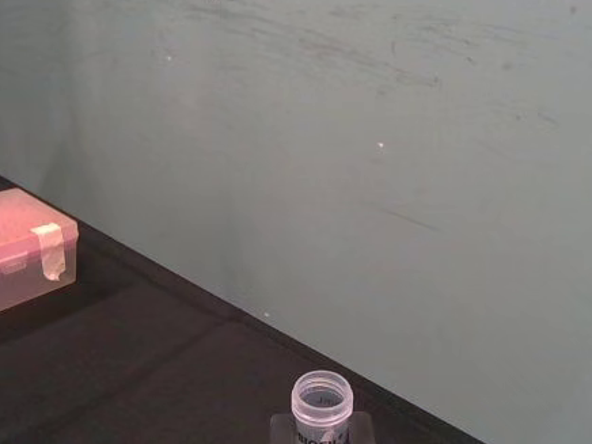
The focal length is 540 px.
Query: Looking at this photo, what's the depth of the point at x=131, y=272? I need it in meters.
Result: The camera is 0.46 meters from the point at x=131, y=272.
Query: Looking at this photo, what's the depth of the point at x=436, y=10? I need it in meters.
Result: The camera is 0.63 meters from the point at x=436, y=10.
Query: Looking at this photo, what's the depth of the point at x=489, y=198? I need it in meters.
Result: The camera is 0.66 meters from the point at x=489, y=198.
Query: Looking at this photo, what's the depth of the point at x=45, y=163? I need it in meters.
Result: The camera is 1.14 meters from the point at x=45, y=163.
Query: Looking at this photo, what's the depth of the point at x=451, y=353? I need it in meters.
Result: The camera is 0.76 meters from the point at x=451, y=353.
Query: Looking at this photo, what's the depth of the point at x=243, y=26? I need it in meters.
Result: The camera is 0.78 meters from the point at x=243, y=26.
